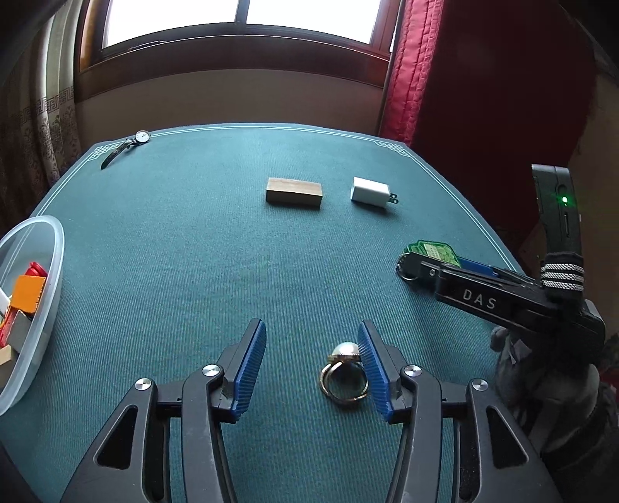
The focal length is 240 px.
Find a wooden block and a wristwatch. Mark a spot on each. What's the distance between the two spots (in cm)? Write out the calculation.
Wooden block: pixel (294, 192), depth ≈ 23.7 cm
Wristwatch: pixel (142, 137), depth ≈ 31.9 cm
Difference across the image ≈ 33.8 cm
Depth difference = 31.9 − 23.7 = 8.2 cm
Straight-line distance = √(difference across the image² + depth difference²) = √(33.8² + 8.2²) = 34.8 cm
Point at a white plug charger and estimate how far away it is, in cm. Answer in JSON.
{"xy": [371, 192], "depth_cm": 25.7}
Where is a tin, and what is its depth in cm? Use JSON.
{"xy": [433, 250], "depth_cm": 20.5}
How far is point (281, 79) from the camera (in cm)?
54.7
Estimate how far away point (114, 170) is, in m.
0.253
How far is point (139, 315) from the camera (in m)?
0.134
